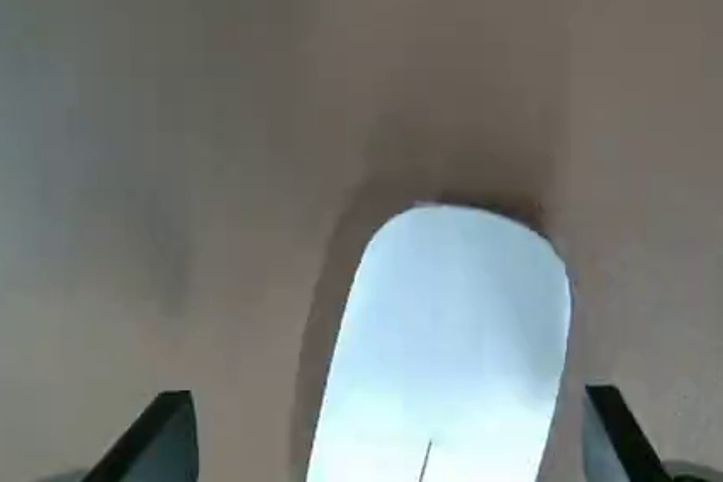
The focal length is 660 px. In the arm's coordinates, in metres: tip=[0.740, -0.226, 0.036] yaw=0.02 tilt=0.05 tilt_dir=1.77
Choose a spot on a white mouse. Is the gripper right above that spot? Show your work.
White mouse: at (435, 379)
Where the gripper would land: (397, 382)
Offset right in the image ≈ 0.009 m
Offset up in the image ≈ 0.002 m
Image right, in the arm's axes = (cos(yaw), sin(yaw)) = (cos(0.02), sin(0.02)) = (1.000, 0.020)
Image up, in the arm's axes = (-sin(yaw), cos(yaw)) = (-0.020, 1.000)
Move = offset right × image right + offset up × image up = 0.009 × (1.000, 0.020) + 0.002 × (-0.020, 1.000) = (0.009, 0.002) m
Goal = tip + move = (0.740, -0.226) + (0.009, 0.002) = (0.749, -0.224) m
Distance to move = √(0.009² + 0.002²) = 0.009 m
Lined up (within 0.02 m)? 0.009 < 0.02, so yes
